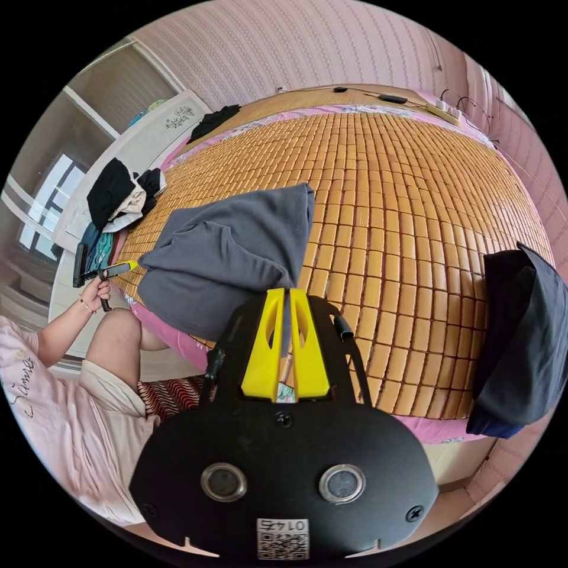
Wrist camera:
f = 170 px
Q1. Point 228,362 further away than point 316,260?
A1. No

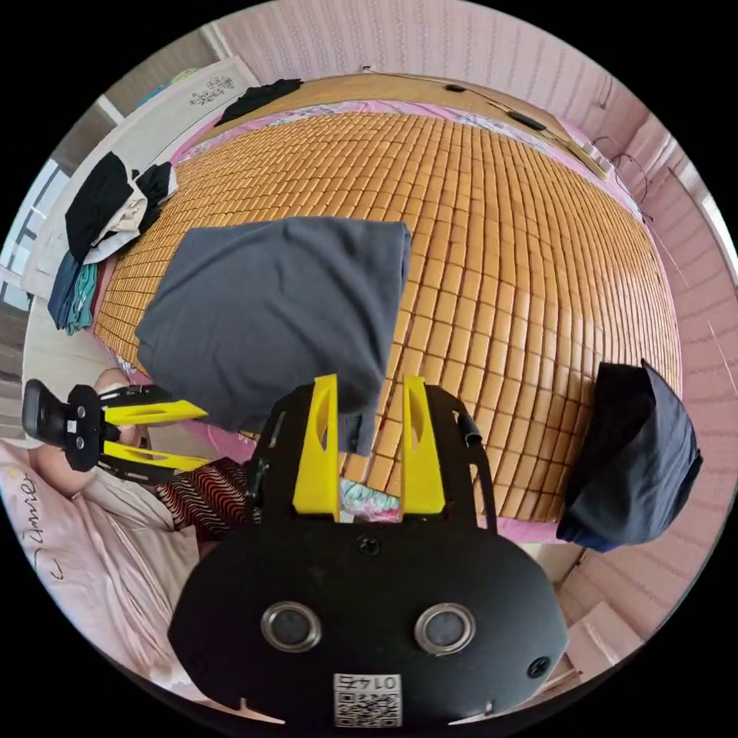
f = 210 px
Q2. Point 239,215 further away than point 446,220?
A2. Yes

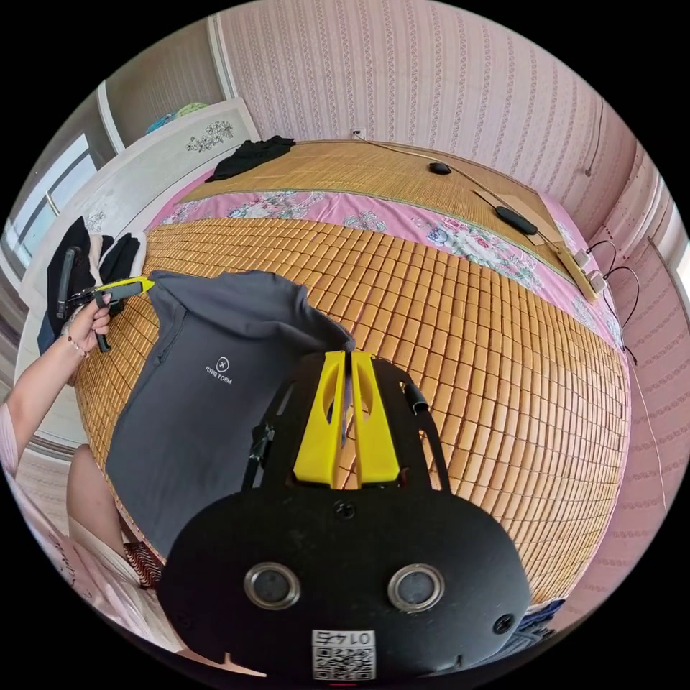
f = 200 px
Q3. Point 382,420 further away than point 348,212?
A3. No

